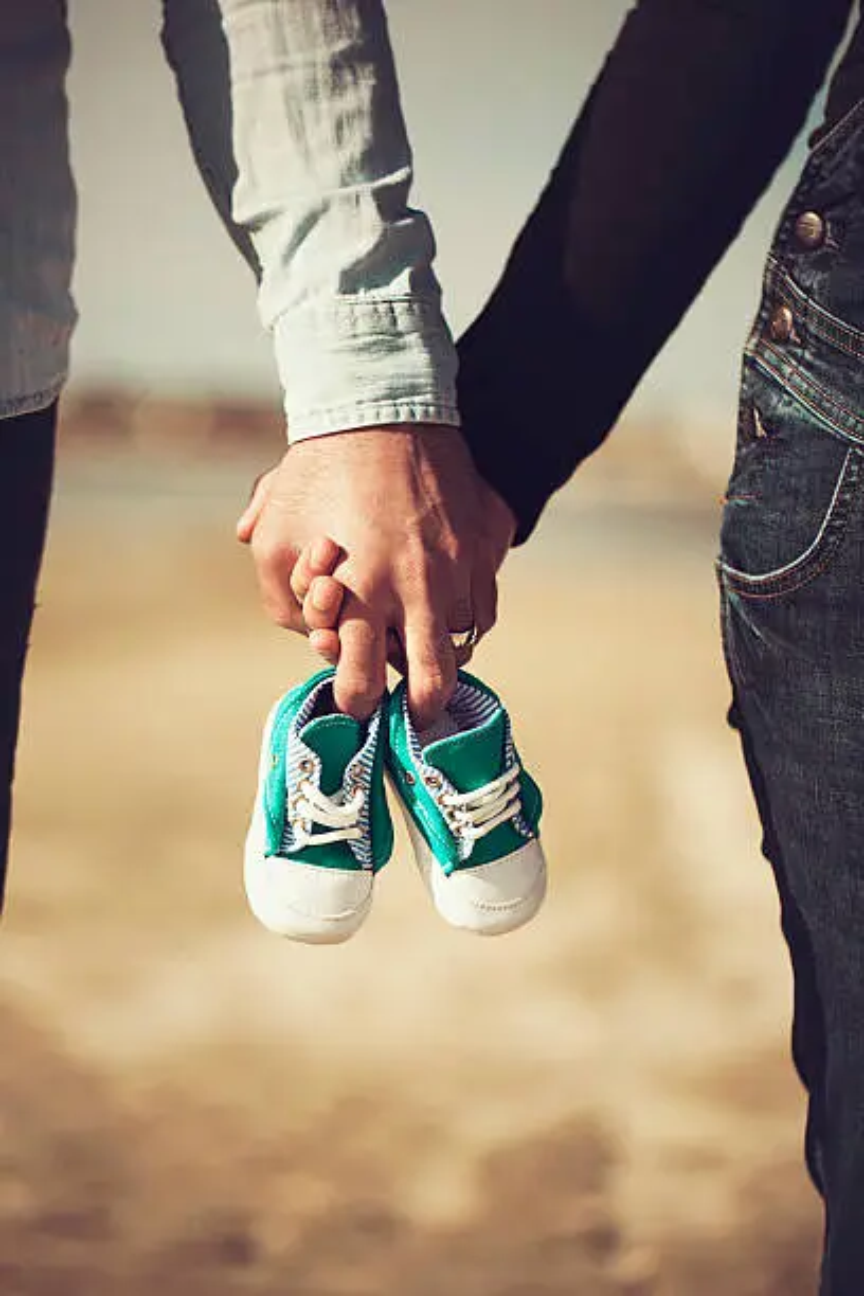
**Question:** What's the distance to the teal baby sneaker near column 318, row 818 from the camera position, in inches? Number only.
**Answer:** 39.7

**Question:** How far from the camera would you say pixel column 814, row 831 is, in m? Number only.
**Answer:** 0.943

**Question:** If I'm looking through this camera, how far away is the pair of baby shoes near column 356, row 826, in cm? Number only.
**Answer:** 101.9

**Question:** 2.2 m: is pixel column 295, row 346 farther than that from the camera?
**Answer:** No

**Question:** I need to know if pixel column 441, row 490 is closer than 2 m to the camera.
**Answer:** Yes

